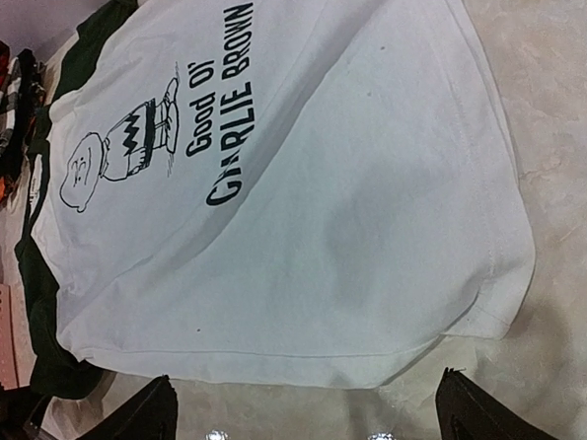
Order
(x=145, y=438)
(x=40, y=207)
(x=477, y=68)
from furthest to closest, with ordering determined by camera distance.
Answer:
(x=40, y=207) → (x=477, y=68) → (x=145, y=438)

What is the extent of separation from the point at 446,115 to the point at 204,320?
0.218m

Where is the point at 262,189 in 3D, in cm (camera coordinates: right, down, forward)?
(-2.1, -2.1, 23.4)

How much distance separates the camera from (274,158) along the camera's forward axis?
235 mm

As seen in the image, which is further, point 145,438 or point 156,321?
point 156,321

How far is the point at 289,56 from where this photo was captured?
0.247 m

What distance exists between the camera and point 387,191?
197mm

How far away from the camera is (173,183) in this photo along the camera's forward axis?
27.6 cm

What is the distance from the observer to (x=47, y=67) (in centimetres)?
53.3

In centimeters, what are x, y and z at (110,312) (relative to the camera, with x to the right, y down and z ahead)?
(-16.9, 8.4, 27.1)

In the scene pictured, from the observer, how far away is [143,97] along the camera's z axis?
323 millimetres

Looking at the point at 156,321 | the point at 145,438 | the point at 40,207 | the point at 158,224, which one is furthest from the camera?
the point at 40,207

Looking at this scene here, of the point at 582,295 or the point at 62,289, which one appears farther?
the point at 62,289

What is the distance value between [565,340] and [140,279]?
12.31 inches

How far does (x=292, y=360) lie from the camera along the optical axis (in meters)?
0.203

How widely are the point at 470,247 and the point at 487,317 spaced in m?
0.041

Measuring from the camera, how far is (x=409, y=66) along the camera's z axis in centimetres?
20.3

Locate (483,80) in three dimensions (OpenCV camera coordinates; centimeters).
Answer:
(12.2, -9.1, 18.0)

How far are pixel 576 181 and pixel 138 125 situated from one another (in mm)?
375

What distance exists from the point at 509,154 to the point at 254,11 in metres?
0.254

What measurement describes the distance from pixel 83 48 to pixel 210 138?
404 millimetres

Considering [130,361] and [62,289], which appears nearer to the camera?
[130,361]

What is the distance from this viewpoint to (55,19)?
0.474 metres
